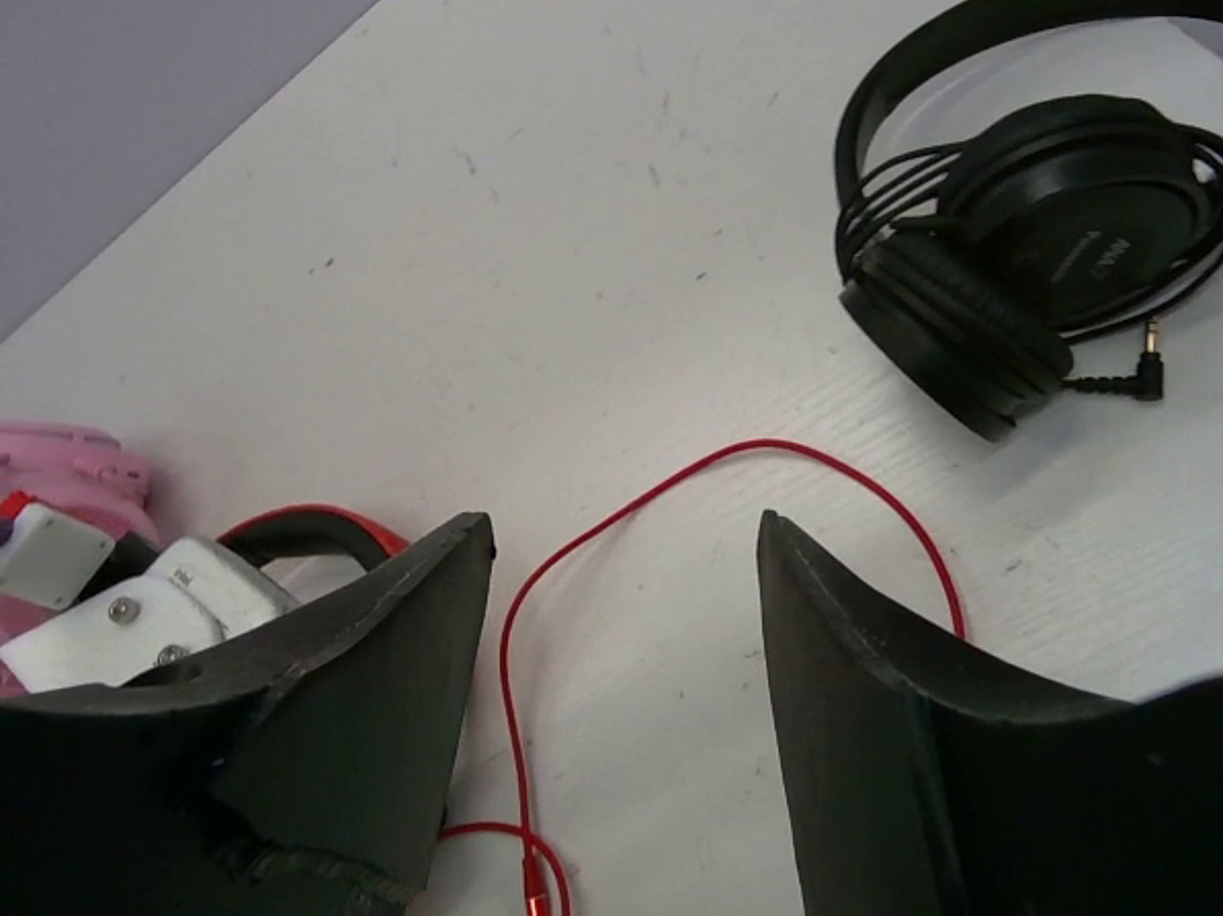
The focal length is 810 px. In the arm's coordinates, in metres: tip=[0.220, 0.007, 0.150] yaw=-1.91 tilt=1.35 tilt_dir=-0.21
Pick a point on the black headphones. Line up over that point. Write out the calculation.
Black headphones: pixel (1086, 214)
Going straight down, the gripper lands at: (851, 655)
Offset right in the image: about 0.091 m
Offset up in the image: about 0.096 m
Image right, in the arm's axes = (cos(yaw), sin(yaw)) = (cos(-1.91), sin(-1.91)) = (-0.333, -0.943)
Image up, in the arm's axes = (-sin(yaw), cos(yaw)) = (0.943, -0.333)
Move = offset right * image right + offset up * image up = 0.091 * (-0.333, -0.943) + 0.096 * (0.943, -0.333) = (0.060, -0.118) m
Target = tip + move = (0.220, 0.007) + (0.060, -0.118) = (0.280, -0.111) m
Distance to move = sqrt(0.060^2 + (-0.118)^2) = 0.132 m
Lined up to begin with (within 0.02 m)? 0.132 >= 0.02, so no
